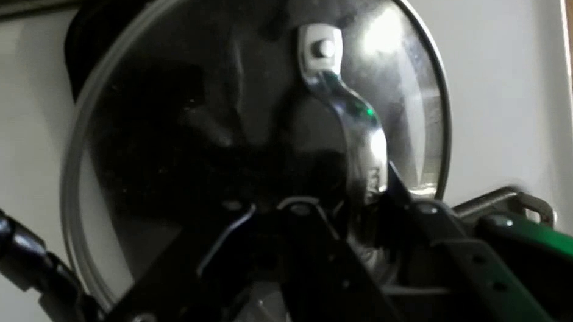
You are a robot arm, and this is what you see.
<question>what is the distance from camera to the spot at (46, 238) minus the distance to the spot at (213, 253)
[a] 47 cm
[b] 24 cm
[c] 12 cm
[d] 94 cm</question>
<answer>[c] 12 cm</answer>
<question>Find out if the spot at (420, 94) is farther than 10 cm from the camera
[a] No
[b] Yes</question>
<answer>[b] Yes</answer>
<question>If you stretched a string from the spot at (213, 253) straight to the spot at (420, 94), how long would it be?
[a] 13 cm
[b] 8 cm</question>
<answer>[a] 13 cm</answer>
